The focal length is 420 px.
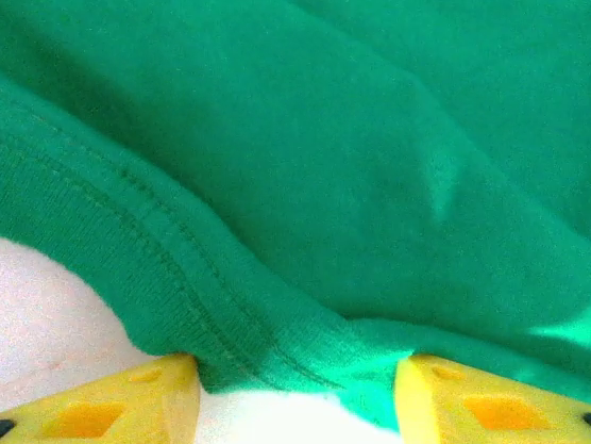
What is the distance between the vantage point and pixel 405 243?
106 millimetres

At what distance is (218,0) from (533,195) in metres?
0.103

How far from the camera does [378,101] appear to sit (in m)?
0.107

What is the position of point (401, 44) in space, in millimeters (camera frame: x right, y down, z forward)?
(30, -50, 117)

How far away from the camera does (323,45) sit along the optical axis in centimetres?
10.6

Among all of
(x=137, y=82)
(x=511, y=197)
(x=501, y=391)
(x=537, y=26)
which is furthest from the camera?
(x=537, y=26)

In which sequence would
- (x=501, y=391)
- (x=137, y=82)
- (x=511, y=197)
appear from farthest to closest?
(x=511, y=197) > (x=137, y=82) > (x=501, y=391)

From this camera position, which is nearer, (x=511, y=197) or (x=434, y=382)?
(x=434, y=382)

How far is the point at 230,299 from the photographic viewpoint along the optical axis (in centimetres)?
8.8

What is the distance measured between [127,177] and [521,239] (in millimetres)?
101

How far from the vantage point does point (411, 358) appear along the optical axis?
0.086 meters

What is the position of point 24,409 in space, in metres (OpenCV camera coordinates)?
(-0.044, 0.031, 0.067)

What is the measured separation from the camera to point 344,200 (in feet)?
0.339

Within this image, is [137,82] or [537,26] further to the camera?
[537,26]

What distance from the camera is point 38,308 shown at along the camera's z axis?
0.323 ft

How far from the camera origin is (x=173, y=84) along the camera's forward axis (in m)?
0.094

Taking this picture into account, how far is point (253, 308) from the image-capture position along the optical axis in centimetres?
8.9

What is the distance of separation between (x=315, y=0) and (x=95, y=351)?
0.349ft

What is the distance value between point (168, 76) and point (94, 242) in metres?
0.040

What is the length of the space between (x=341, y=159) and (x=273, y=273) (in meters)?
0.033

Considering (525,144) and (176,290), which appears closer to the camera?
(176,290)

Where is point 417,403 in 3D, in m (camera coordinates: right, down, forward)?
(0.023, 0.034, 0.080)
